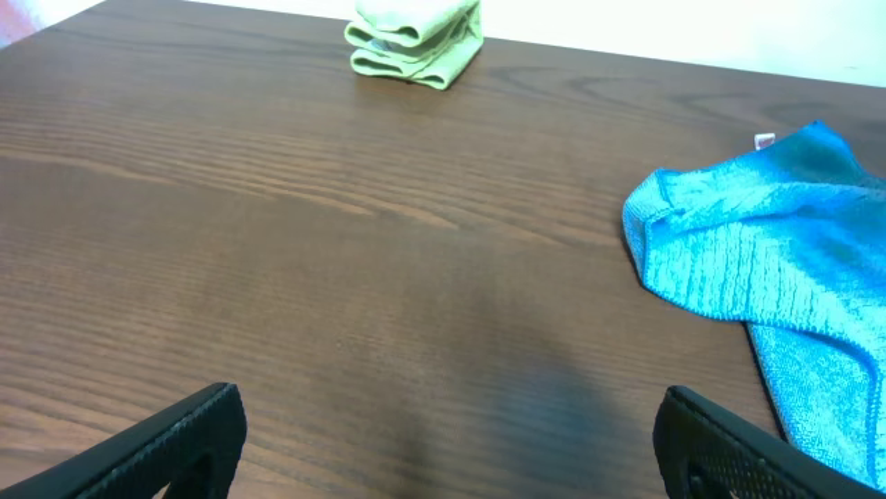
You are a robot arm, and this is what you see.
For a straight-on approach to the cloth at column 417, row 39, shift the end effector 28 millimeters left and 64 millimeters up.
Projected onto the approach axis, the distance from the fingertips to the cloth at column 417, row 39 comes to 402 millimeters.
